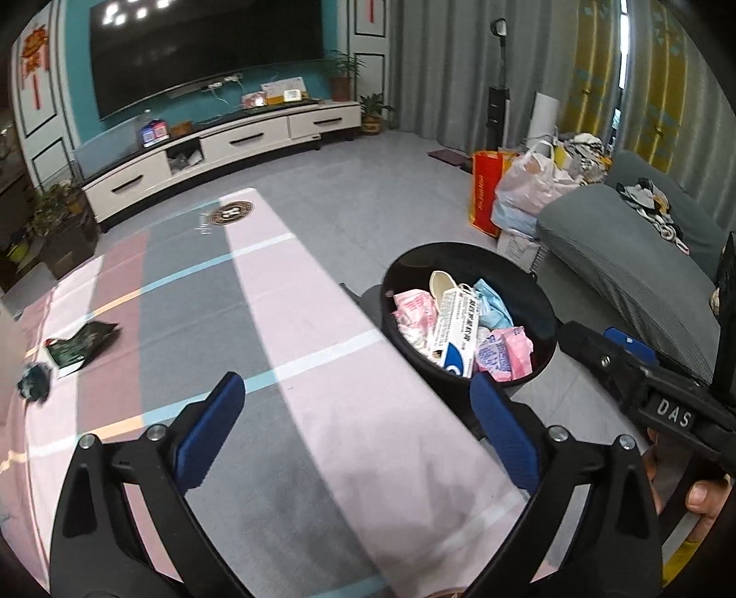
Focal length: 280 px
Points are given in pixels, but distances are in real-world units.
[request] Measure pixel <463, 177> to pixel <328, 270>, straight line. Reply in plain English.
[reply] Somewhere around 1179 millimeters.
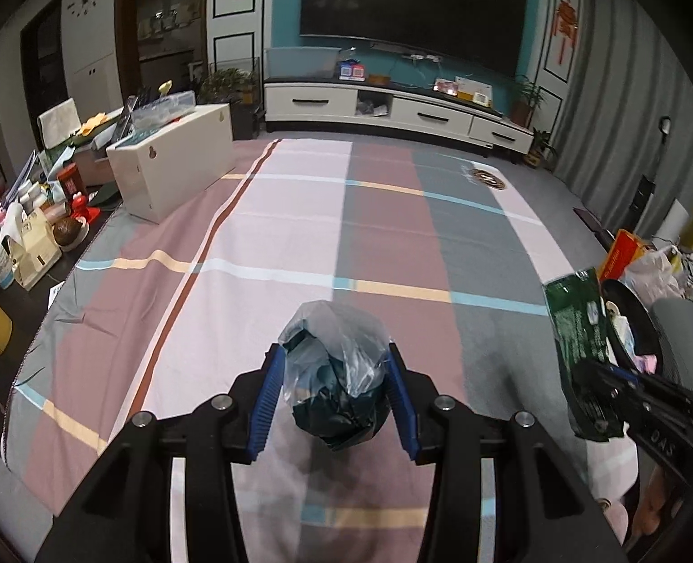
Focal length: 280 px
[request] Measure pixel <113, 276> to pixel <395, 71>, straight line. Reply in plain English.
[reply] Somewhere around 2118 millimeters.
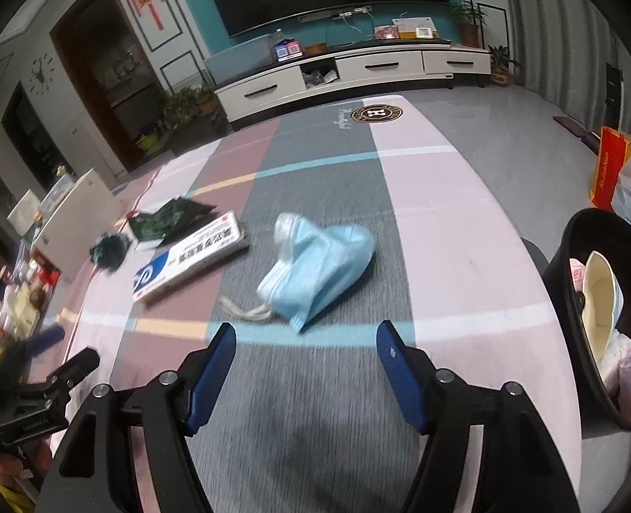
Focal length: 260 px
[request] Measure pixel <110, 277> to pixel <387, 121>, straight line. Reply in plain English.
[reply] Somewhere around 456 millimeters.
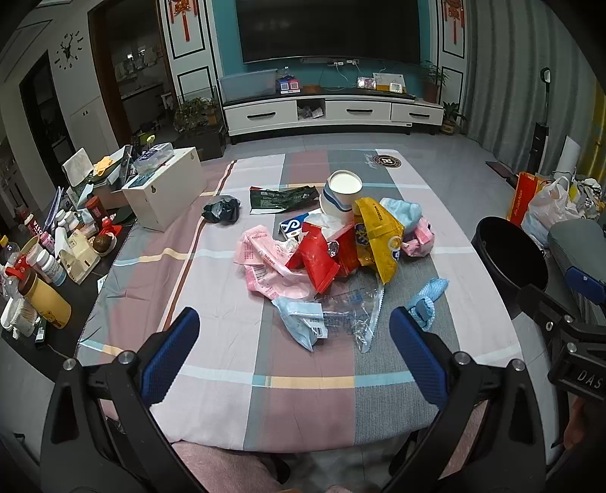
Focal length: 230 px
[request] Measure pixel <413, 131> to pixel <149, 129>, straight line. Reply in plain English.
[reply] Somewhere around 3301 millimeters.
